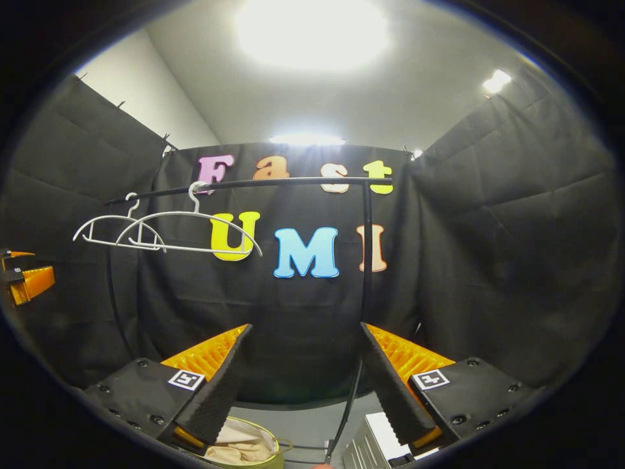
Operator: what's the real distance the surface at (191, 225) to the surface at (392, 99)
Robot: Just about 265.6 cm.
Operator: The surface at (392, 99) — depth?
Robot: The surface at (392, 99) sits about 193.0 cm away.
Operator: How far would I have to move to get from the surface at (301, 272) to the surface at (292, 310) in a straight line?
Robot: Roughly 22.2 cm.
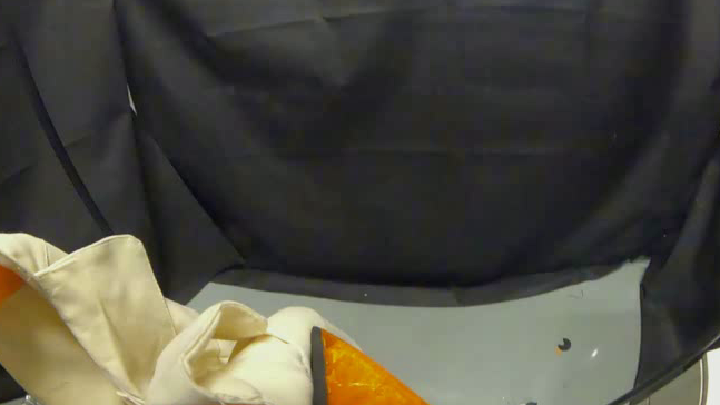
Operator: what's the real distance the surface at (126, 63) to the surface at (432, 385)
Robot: Just about 120.2 cm.
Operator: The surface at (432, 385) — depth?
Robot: The surface at (432, 385) sits about 69.8 cm away.
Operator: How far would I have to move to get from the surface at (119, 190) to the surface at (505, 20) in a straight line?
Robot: Roughly 107.3 cm.
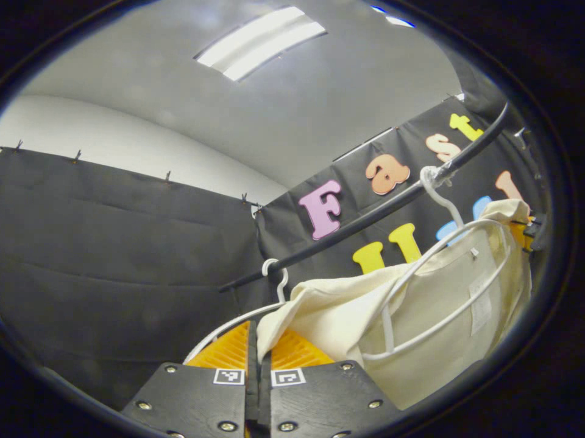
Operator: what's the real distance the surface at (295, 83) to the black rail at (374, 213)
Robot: Just about 219.5 cm.
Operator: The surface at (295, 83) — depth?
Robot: The surface at (295, 83) sits about 165.3 cm away.
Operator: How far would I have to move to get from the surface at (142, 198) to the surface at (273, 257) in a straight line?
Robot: Roughly 87.4 cm.
